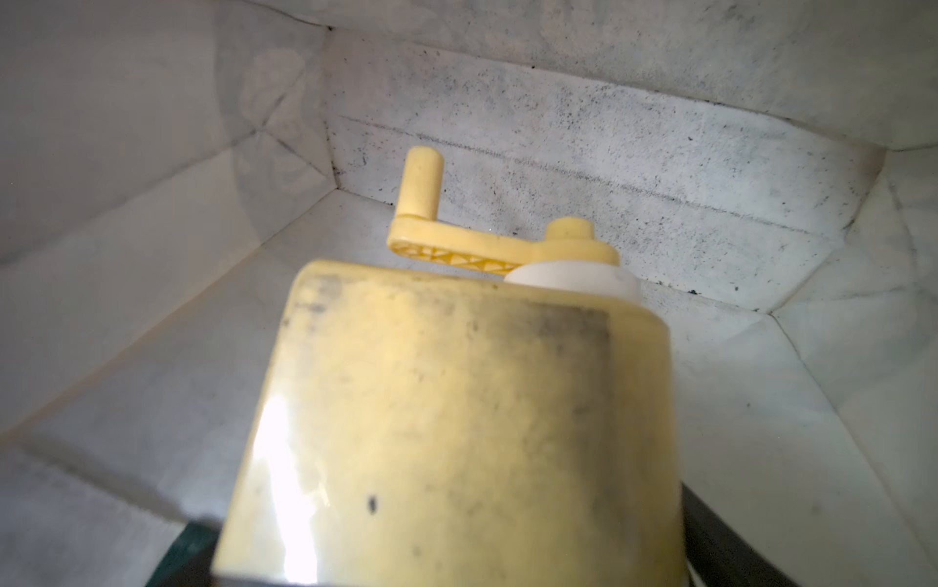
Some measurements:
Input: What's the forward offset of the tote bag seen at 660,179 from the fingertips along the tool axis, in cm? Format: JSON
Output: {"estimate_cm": 15.6}
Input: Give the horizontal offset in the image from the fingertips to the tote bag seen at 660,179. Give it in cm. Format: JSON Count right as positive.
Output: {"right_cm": 12.0}
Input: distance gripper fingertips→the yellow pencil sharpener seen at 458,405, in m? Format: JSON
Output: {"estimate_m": 0.050}
